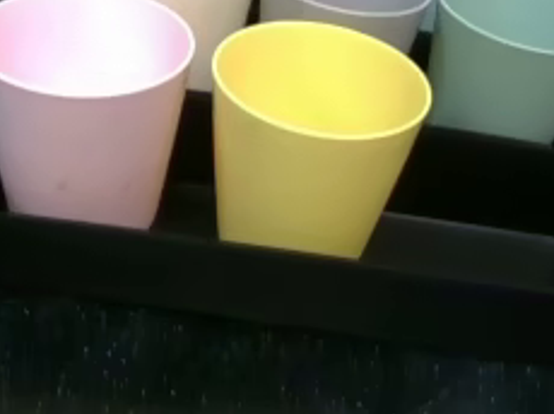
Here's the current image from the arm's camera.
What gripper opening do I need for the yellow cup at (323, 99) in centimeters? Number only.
6.5
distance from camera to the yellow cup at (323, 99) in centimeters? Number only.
30.1
